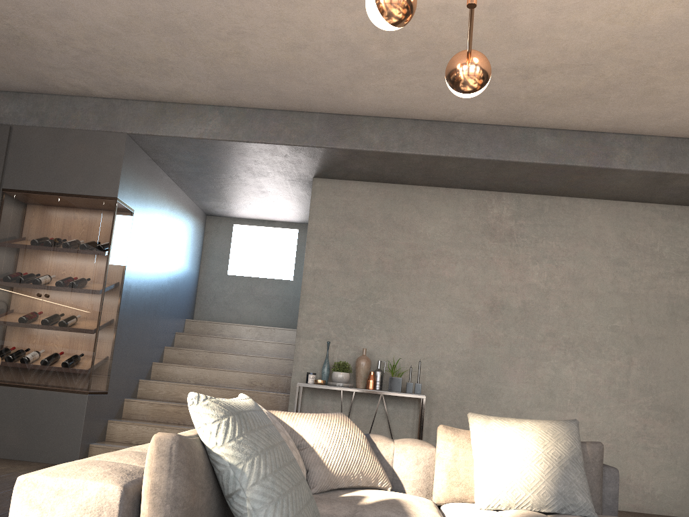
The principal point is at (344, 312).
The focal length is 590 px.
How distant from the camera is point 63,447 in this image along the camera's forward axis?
15.4ft

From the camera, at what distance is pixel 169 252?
20.4ft

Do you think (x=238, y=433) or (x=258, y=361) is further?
(x=258, y=361)

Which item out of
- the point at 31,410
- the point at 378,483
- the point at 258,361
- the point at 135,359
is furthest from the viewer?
the point at 258,361

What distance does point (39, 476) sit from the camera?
4.27 ft

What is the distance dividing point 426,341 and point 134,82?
326 centimetres

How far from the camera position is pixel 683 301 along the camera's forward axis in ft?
17.4

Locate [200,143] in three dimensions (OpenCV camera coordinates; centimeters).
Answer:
(-123, -144, 507)

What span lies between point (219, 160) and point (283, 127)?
83 centimetres

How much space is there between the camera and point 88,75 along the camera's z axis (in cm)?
468

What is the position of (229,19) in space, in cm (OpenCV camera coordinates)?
(-73, -186, 377)

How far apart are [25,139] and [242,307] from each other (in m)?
2.98

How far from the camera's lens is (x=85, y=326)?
4.82 metres

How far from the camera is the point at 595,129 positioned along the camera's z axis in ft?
15.6

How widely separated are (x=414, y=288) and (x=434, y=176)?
102 centimetres

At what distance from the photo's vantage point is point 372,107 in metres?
4.76

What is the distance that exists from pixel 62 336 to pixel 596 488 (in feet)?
13.4

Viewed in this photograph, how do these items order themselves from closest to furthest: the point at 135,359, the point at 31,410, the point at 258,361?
the point at 31,410, the point at 135,359, the point at 258,361

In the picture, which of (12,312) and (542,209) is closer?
(12,312)

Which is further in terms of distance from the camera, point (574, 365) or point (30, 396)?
point (574, 365)

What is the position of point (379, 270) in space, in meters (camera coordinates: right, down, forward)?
(0.33, -0.39, 5.50)

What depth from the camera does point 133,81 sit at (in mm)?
4718

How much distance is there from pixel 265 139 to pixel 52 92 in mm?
1879
